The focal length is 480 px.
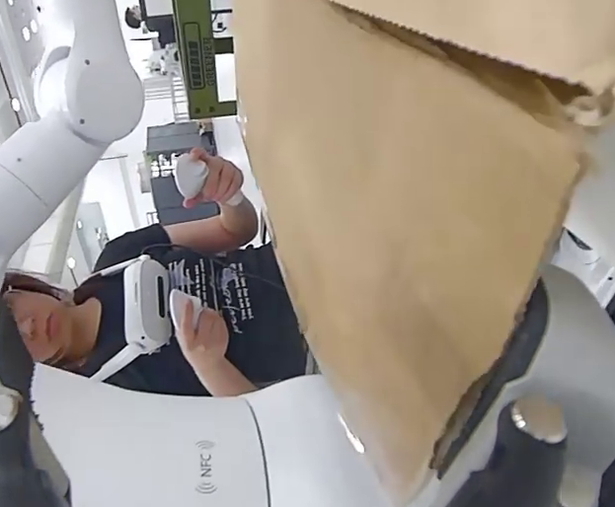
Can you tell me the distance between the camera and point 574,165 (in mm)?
69

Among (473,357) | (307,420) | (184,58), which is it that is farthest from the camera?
(184,58)

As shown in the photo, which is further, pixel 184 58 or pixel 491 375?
pixel 184 58

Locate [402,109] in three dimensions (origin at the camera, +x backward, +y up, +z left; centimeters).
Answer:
(-10.9, 3.2, -2.1)

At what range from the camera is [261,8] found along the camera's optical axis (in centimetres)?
22.0

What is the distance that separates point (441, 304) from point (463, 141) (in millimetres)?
35

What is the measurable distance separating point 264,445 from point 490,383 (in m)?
0.269

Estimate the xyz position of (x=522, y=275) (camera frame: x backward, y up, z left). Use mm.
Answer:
(-83, -4, -36)

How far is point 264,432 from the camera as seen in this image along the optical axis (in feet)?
1.092

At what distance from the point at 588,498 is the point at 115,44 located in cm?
55.8

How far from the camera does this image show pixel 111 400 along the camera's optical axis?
326 millimetres

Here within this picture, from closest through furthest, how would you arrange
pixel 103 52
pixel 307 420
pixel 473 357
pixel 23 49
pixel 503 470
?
pixel 503 470
pixel 473 357
pixel 307 420
pixel 103 52
pixel 23 49

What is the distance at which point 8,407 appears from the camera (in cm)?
7.4

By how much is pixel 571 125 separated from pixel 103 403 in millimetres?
339

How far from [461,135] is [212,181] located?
67.8 centimetres

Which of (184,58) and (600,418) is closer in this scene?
(600,418)

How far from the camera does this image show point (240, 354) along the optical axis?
2.529 ft

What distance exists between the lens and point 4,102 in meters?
6.534

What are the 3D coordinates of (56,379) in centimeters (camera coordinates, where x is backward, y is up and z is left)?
(-32.8, -9.5, 18.9)

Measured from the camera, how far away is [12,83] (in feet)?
21.079

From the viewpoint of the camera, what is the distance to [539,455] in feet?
0.244

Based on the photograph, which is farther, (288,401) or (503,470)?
(288,401)

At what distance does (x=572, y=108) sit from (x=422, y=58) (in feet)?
0.124
